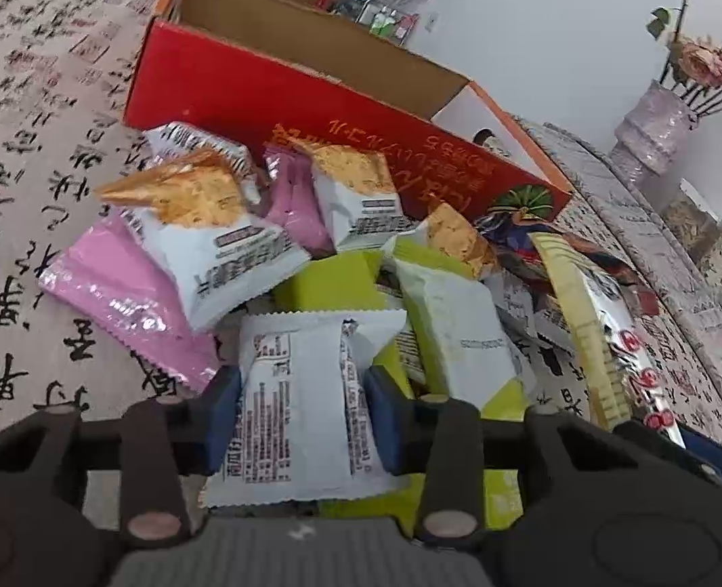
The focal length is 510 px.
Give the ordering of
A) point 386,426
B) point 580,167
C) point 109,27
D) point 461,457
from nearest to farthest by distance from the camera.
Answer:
point 461,457, point 386,426, point 109,27, point 580,167

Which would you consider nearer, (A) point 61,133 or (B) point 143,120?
(A) point 61,133

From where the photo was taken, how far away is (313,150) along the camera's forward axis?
25.0cm

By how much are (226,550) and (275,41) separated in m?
0.493

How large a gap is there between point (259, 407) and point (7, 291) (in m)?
0.111

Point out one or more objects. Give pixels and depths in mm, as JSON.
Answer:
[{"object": "white snack packet", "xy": [295, 386], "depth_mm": 135}, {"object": "open red cardboard box", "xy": [308, 121], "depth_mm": 287}]

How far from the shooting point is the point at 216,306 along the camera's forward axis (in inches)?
6.55

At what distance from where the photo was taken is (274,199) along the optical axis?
0.256m

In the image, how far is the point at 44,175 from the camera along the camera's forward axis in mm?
205

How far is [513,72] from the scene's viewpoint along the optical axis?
1.447 meters

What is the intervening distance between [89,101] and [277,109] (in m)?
0.121

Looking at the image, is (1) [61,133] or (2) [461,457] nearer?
(2) [461,457]

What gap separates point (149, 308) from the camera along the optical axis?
6.54 inches

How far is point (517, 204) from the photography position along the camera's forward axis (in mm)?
371

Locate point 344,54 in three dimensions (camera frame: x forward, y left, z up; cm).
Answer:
(47.9, 1.3, 24.3)

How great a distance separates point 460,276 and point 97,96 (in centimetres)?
24.6

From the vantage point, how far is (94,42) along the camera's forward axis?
1.052ft

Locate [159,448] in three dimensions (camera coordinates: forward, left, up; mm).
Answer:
(78, 33, -27)
